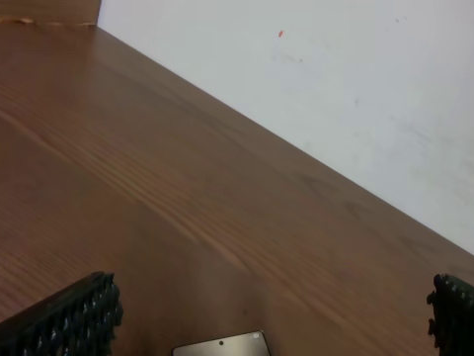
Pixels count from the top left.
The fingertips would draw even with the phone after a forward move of 101 mm.
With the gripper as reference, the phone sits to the left.
